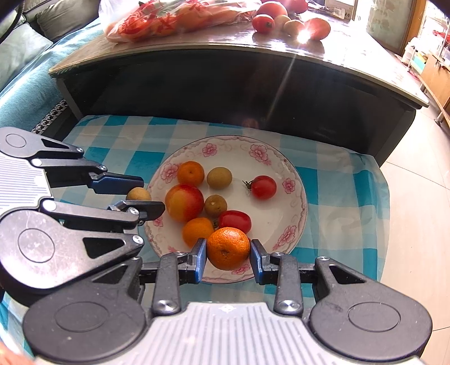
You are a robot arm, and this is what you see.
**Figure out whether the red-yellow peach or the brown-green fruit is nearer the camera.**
the brown-green fruit

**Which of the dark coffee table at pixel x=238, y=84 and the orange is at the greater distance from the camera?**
the dark coffee table

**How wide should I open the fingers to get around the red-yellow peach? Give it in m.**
approx. 0.040 m

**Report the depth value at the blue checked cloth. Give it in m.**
approx. 0.229 m

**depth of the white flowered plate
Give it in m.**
approx. 0.232 m

